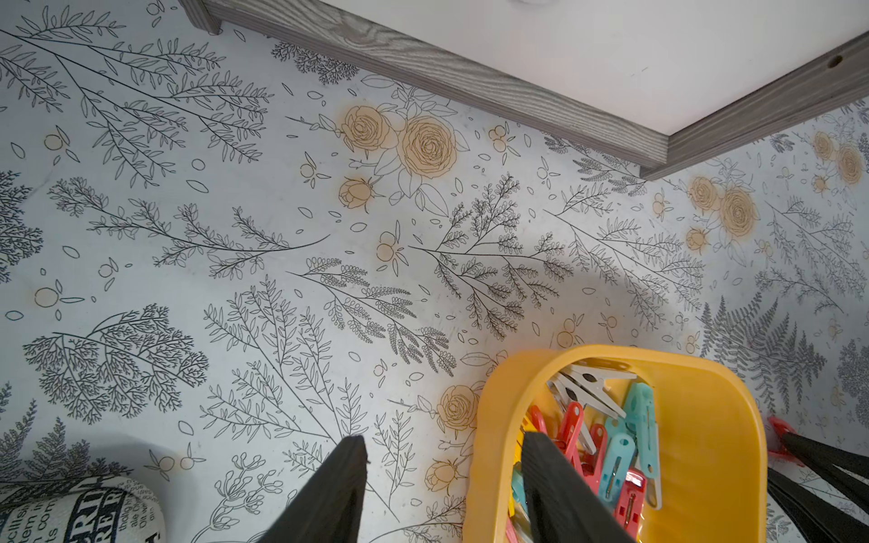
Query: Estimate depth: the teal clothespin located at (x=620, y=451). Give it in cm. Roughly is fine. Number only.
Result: 20
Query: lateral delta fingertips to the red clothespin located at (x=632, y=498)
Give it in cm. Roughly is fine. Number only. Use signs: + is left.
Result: -12
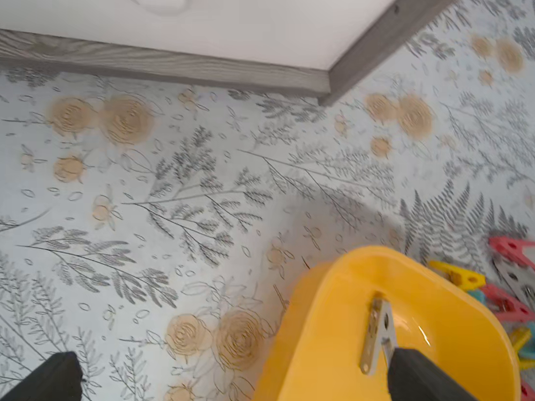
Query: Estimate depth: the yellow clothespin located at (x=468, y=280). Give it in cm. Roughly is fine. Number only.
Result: 30
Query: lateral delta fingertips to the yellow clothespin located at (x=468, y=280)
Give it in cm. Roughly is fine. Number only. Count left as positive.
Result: -22
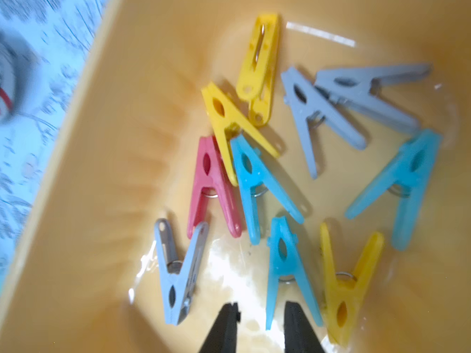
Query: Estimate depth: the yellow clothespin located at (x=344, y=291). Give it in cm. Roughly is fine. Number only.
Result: 12
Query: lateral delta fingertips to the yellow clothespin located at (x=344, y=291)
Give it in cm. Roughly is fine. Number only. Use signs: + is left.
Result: -4
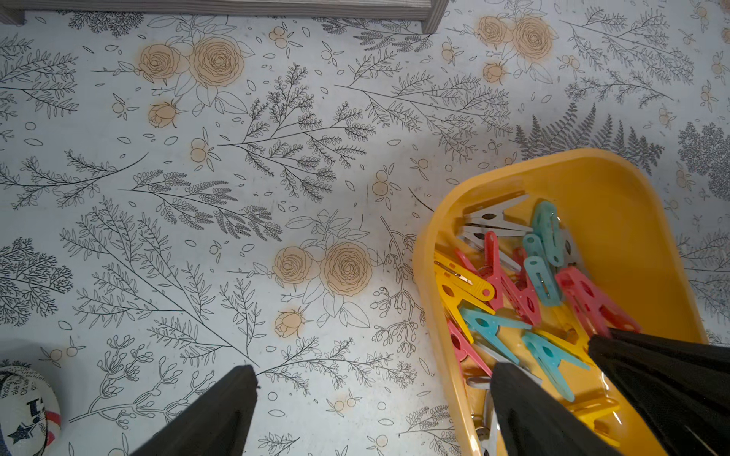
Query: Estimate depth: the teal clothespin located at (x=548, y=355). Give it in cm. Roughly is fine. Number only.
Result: 20
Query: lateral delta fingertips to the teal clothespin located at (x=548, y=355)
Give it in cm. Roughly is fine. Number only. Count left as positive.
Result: -14
